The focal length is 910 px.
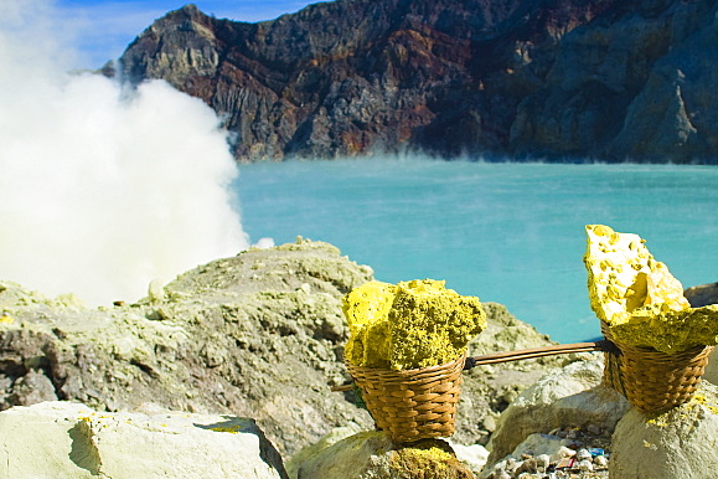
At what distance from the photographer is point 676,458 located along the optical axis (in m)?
2.46

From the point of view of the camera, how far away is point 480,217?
2472 cm

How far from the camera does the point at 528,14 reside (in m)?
48.9

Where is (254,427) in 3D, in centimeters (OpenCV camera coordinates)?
(-28, 52, 250)

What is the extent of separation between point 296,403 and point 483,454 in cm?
146

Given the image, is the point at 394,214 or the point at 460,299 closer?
the point at 460,299

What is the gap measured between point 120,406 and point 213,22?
164 feet

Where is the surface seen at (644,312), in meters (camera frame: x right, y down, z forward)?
(0.82, 0.21, 2.55)

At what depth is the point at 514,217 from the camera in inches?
951

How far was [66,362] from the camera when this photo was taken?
17.3ft

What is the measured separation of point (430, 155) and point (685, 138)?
14962 mm

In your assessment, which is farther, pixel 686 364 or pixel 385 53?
pixel 385 53

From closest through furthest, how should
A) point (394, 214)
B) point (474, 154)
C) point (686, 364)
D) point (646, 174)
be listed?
point (686, 364)
point (394, 214)
point (646, 174)
point (474, 154)

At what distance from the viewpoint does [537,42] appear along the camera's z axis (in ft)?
153

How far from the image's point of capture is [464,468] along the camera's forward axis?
2.54 meters

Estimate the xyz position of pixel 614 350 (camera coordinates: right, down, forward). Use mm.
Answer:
(775, 336, 2687)

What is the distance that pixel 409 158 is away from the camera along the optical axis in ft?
158

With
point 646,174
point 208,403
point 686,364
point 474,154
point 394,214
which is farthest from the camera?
point 474,154

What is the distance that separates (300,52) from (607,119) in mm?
18261

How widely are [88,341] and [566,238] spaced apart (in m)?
16.2

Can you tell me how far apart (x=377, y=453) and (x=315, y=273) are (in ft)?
14.3

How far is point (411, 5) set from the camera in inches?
2014

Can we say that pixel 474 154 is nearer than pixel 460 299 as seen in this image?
No
